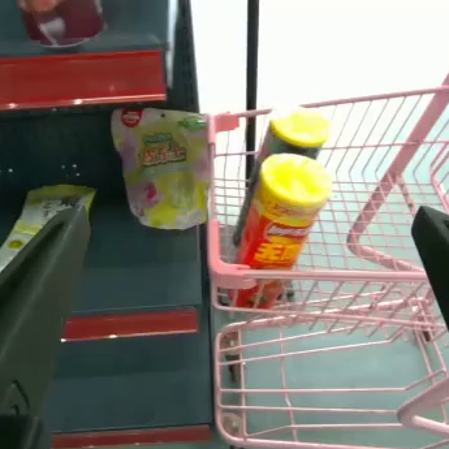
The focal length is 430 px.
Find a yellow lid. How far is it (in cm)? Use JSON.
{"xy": [297, 181], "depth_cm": 40.2}
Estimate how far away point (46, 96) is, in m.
0.367
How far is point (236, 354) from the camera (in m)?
1.073
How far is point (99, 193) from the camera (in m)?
0.841
